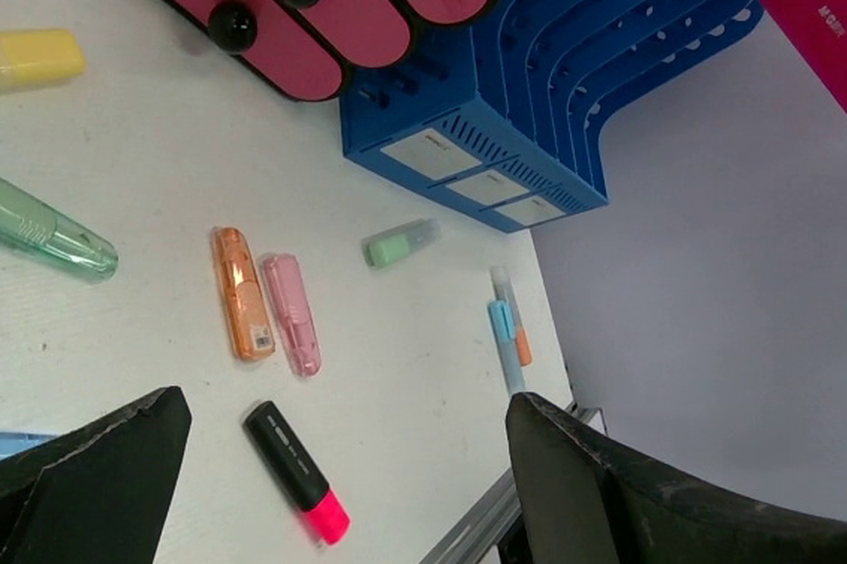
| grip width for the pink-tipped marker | 2.5 cm |
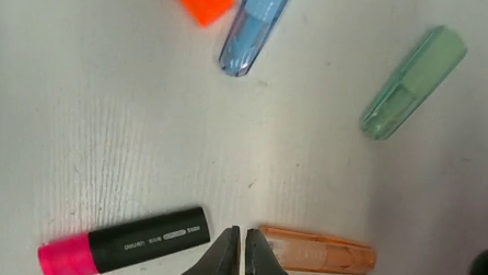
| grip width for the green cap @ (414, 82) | 2.6 cm |
